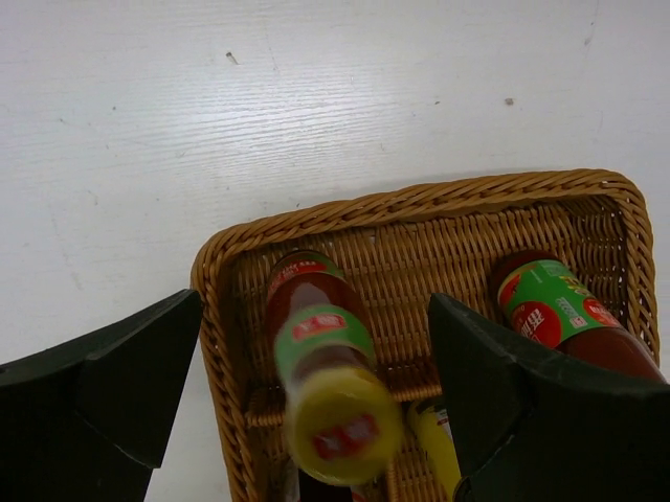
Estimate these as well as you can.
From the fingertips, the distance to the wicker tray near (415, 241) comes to 17.4 cm.
